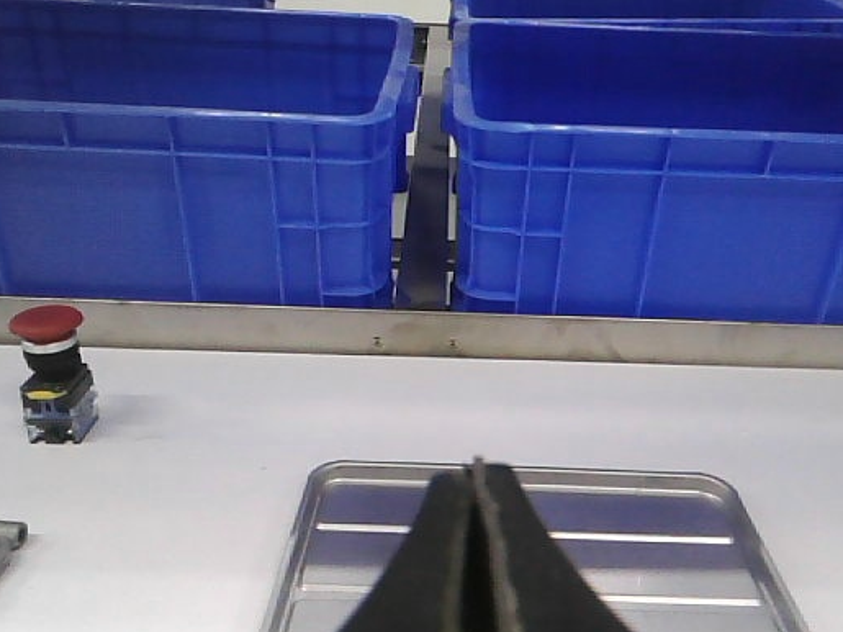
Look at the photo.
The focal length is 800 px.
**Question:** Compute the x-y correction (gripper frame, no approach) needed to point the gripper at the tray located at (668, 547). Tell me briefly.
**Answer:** Go 103 millimeters right and 190 millimeters down.

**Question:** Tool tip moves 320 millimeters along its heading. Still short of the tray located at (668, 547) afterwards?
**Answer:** No.

